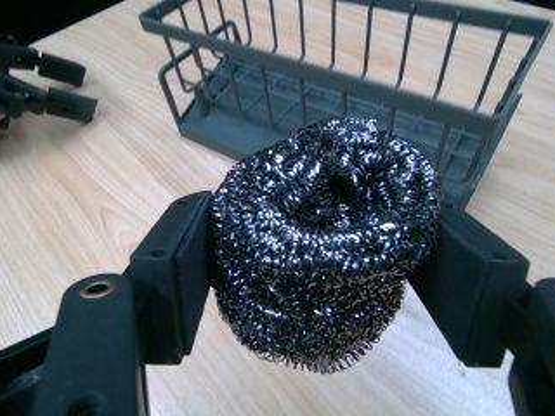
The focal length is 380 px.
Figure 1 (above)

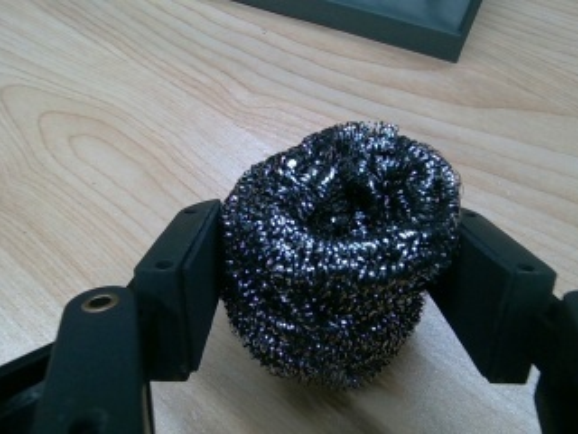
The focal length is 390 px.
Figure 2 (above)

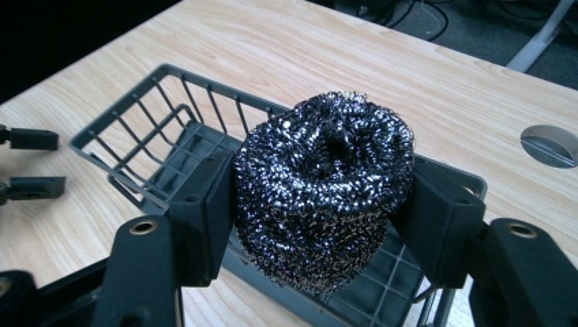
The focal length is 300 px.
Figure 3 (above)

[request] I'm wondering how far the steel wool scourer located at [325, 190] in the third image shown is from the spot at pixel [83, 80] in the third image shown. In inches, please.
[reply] Best guess: 17.8 inches.
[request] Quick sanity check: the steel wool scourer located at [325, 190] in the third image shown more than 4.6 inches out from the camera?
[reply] no
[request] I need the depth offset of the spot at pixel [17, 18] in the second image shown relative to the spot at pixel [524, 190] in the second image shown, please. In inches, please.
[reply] About 2.6 inches further away.
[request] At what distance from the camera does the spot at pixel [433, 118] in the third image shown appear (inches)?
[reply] About 11.7 inches from the camera.
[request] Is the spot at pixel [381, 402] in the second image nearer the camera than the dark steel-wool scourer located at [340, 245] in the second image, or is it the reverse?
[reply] The dark steel-wool scourer located at [340, 245] in the second image sits closer.
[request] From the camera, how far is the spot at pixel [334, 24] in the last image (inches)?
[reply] Maybe 16.0 inches.
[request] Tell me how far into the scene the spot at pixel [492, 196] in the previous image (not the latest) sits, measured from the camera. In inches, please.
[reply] 5.5 inches from the camera.
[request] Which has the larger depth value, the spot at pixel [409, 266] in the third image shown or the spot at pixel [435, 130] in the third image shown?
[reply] The spot at pixel [435, 130] in the third image shown sits farther back.
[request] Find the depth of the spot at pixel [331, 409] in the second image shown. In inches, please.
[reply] Somewhere near 4.3 inches.
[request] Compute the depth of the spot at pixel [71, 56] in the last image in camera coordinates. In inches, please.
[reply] 21.5 inches.
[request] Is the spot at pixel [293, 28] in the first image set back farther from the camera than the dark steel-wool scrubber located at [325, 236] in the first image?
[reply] yes
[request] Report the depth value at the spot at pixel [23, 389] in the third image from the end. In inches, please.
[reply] Its depth is about 2.4 inches.
